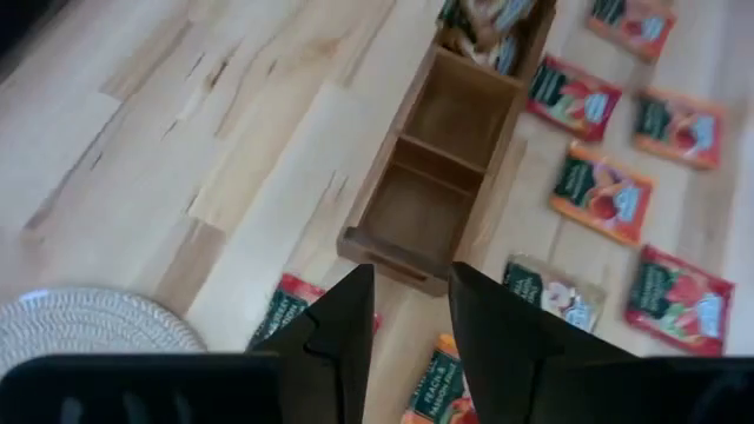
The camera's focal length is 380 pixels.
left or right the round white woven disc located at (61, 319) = Left.
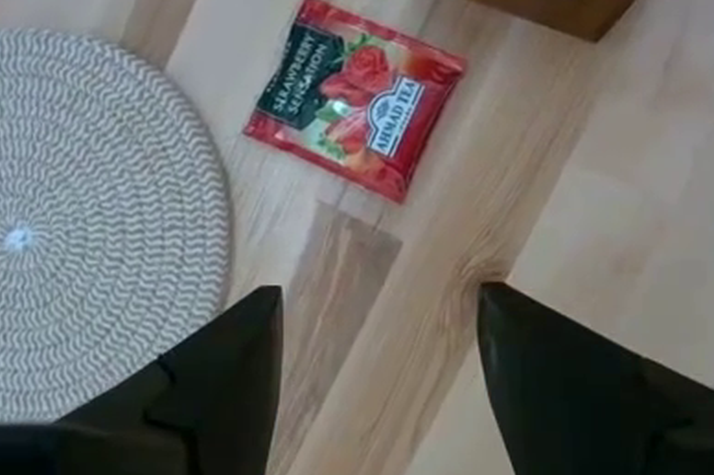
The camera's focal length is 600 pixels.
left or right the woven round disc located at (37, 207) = Left.
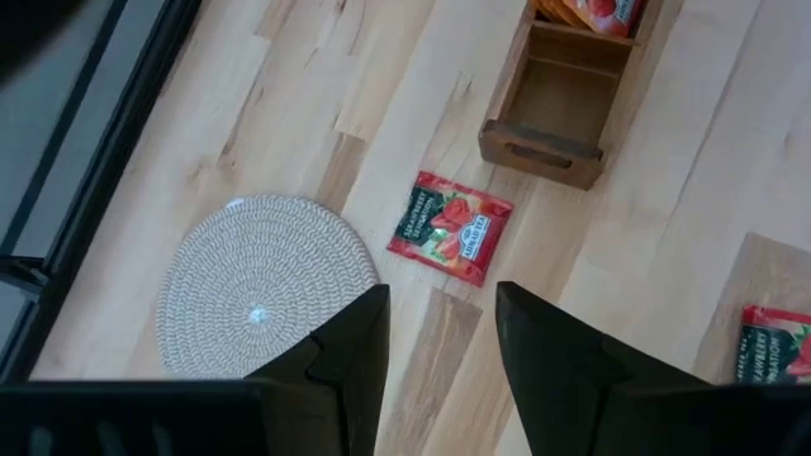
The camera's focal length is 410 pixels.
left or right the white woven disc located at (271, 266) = Left.
